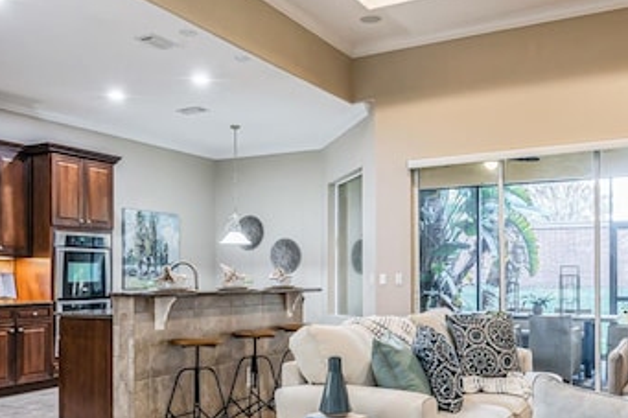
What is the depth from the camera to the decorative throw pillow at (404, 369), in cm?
328.9
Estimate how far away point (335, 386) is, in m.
2.900
